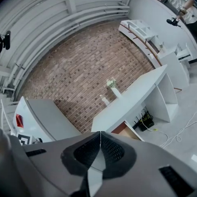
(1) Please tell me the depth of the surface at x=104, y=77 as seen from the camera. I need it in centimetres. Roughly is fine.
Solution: 104 cm
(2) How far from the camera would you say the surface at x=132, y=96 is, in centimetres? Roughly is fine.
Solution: 61 cm
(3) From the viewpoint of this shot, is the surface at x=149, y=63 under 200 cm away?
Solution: yes
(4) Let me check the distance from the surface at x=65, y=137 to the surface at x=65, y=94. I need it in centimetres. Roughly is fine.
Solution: 69 cm
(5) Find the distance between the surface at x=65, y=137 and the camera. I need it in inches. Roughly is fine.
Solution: 23 in
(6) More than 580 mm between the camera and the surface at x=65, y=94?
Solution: yes
